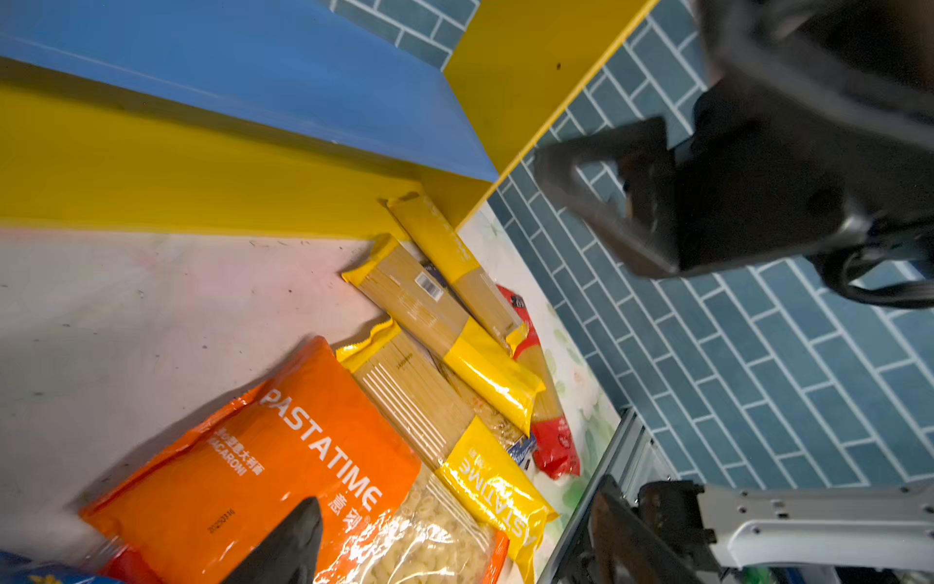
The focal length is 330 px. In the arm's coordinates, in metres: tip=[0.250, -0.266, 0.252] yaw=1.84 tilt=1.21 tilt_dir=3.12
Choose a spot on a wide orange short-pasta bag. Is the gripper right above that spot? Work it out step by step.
Wide orange short-pasta bag: pixel (299, 441)
Spot straight below the gripper: (256, 557)
Error right in the image ≈ 0.000 m
Error up in the image ≈ 0.070 m
Image right, in the arm's axes = (cos(yaw), sin(yaw)) = (cos(1.84), sin(1.84)) = (-0.266, 0.964)
Image up, in the arm's axes = (-sin(yaw), cos(yaw)) = (-0.964, -0.266)
Move = error right × image right + error up × image up = 0.000 × (-0.266, 0.964) + 0.070 × (-0.964, -0.266) = (-0.067, -0.019) m
Target = tip + move = (0.250, -0.266) + (-0.067, -0.019) = (0.183, -0.285) m
Distance to move = √((-0.067)² + (-0.019)²) = 0.070 m
Lined up (within 0.02 m)? 0.070 ≥ 0.02, so no
